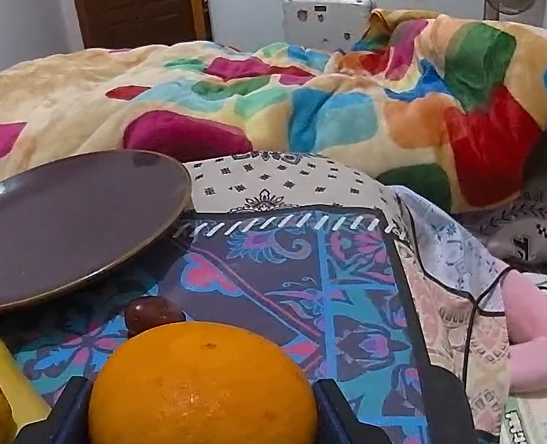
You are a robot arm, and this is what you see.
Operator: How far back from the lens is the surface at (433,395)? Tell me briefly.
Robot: 13.5 cm, roughly.
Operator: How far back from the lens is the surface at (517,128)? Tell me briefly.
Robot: 44.1 cm, roughly.
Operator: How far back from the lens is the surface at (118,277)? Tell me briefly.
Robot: 19.6 cm, roughly.
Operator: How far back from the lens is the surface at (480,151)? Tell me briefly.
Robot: 47.3 cm, roughly.
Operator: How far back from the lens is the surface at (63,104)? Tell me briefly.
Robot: 60.4 cm, roughly.
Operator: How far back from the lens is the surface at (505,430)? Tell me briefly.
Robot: 28.5 cm, roughly.
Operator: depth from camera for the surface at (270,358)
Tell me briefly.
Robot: It's roughly 10.2 cm from the lens.
